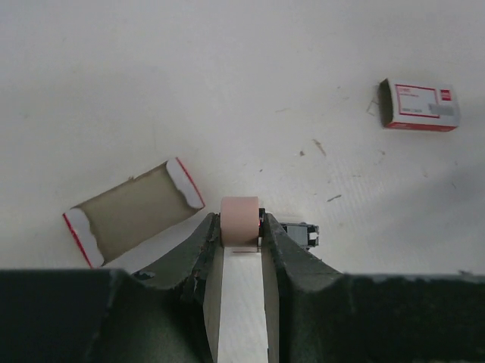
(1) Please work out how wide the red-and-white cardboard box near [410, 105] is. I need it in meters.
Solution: about 0.040 m
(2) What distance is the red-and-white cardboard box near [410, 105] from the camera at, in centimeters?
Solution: about 23.8 cm
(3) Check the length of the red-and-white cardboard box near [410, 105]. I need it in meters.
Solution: about 0.068 m
